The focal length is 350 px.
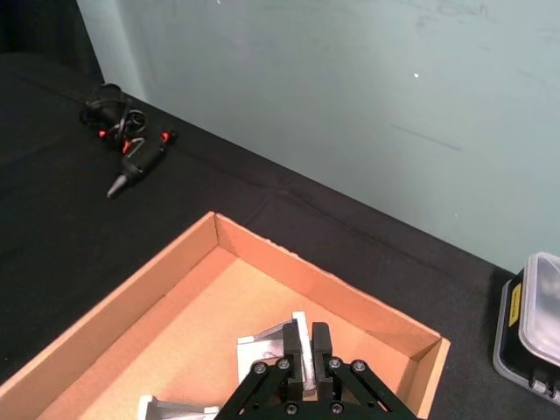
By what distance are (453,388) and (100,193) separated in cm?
35.5

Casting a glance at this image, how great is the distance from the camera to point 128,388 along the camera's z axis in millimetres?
222

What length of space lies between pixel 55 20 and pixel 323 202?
0.724 metres

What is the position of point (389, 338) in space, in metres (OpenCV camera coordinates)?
(0.080, 0.093, 0.249)

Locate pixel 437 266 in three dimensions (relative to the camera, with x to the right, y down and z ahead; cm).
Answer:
(14.3, 5.0, 31.1)

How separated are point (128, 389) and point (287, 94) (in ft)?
1.919

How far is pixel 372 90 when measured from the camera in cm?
57.0

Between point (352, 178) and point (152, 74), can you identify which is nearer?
point (352, 178)

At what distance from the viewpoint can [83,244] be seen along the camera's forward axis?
1.005 feet

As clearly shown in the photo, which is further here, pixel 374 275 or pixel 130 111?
pixel 130 111

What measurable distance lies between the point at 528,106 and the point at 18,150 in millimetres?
638

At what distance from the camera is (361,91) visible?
0.581m

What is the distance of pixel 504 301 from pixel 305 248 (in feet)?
0.555

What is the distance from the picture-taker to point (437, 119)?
0.533 m

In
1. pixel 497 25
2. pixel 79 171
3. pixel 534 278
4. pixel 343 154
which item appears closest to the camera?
pixel 534 278

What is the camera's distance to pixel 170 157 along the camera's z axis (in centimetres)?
40.1

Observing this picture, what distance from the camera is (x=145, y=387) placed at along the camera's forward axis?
0.224 meters

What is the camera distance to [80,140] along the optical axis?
16.40 inches

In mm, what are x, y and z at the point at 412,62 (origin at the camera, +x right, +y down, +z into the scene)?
(198, -220, 508)

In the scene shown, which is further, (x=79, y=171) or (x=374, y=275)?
(x=79, y=171)

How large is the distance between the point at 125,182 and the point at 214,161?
10.0cm

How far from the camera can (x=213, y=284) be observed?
282mm

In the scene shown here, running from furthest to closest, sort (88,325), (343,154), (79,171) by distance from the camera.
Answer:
(343,154), (79,171), (88,325)
